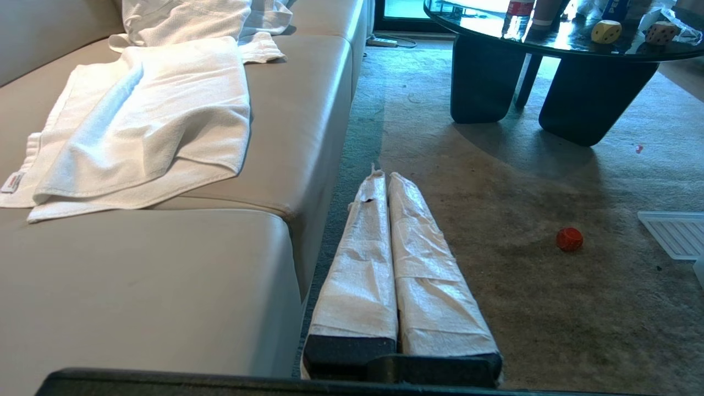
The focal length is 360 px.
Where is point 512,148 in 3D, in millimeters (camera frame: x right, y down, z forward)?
(608, -221, 1356)

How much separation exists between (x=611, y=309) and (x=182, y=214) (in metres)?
0.950

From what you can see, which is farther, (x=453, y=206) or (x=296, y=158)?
(x=453, y=206)

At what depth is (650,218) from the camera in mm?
1073

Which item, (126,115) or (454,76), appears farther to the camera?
(454,76)

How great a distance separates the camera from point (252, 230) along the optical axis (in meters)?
0.442

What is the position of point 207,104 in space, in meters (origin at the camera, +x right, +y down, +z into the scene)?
(-0.234, -0.163, 0.568)

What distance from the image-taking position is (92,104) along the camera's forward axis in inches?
25.21

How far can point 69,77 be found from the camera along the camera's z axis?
0.772 m

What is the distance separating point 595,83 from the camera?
1.237 meters

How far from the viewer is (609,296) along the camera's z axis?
87.1cm

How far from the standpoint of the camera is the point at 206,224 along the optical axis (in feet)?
1.481

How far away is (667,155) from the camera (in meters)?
1.346

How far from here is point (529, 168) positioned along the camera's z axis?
126.6 cm

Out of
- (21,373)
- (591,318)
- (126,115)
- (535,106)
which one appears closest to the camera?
(21,373)

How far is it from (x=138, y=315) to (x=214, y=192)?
0.200 m

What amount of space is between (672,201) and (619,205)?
0.188 metres

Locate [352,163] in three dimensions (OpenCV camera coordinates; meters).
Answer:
(-0.003, -0.152, 1.269)

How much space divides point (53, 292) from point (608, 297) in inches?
42.20

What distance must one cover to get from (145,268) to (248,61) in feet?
1.831

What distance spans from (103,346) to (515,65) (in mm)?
1470

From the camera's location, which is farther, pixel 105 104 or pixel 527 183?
pixel 527 183

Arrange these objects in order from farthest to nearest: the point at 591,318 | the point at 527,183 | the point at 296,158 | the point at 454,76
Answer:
the point at 454,76, the point at 527,183, the point at 591,318, the point at 296,158
